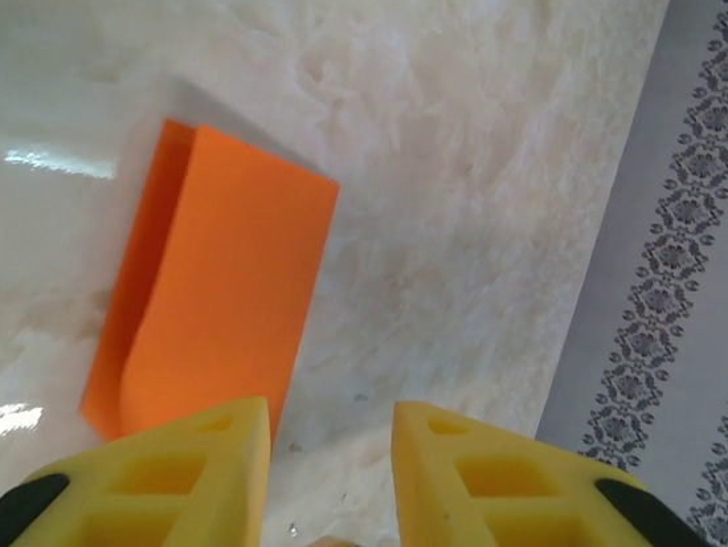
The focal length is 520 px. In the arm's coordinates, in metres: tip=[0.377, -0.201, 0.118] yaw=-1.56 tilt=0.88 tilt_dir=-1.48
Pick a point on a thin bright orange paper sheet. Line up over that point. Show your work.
Thin bright orange paper sheet: pixel (201, 331)
Where the gripper would land: (67, 263)
Offset right in the image ≈ 0.041 m
Offset up in the image ≈ -0.040 m
Image right, in the arm's axes = (cos(yaw), sin(yaw)) = (cos(-1.56), sin(-1.56)) = (0.011, -1.000)
Image up, in the arm's axes = (-sin(yaw), cos(yaw)) = (1.000, 0.011)
Move = offset right × image right + offset up × image up = 0.041 × (0.011, -1.000) + (-0.040) × (1.000, 0.011) = (-0.040, -0.041) m
New position = tip + move = (0.377, -0.201) + (-0.040, -0.041) = (0.337, -0.242) m
Length of the move = √((-0.040)² + (-0.041)²) = 0.057 m
Lined up before the move (within 0.02 m)? 0.057 ≥ 0.02, so no
